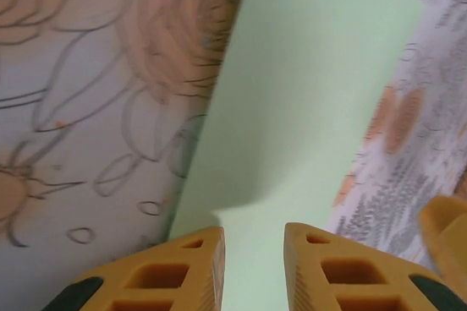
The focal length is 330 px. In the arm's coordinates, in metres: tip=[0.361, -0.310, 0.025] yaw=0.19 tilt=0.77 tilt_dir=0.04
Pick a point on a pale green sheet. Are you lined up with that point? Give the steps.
Pale green sheet: pixel (327, 19)
Where the gripper would land if lowered vertically: (225, 216)
Gap right in the picture ≈ 0.042 m
Gap up in the picture ≈ 0.052 m
Picture right, in the arm's axes = (cos(yaw), sin(yaw)) = (cos(0.19), sin(0.19)) = (0.982, 0.189)
Picture up, in the arm's axes = (-sin(yaw), cos(yaw)) = (-0.189, 0.982)
Move = gap right × picture right + gap up × picture up = 0.042 × (0.982, 0.189) + 0.052 × (-0.189, 0.982) = (0.031, 0.059) m
Target = tip + move = (0.361, -0.310) + (0.031, 0.059) = (0.392, -0.251) m
Distance to move = √(0.031² + 0.059²) = 0.067 m
Lined up (within 0.02 m)? 0.067 ≥ 0.02, so no
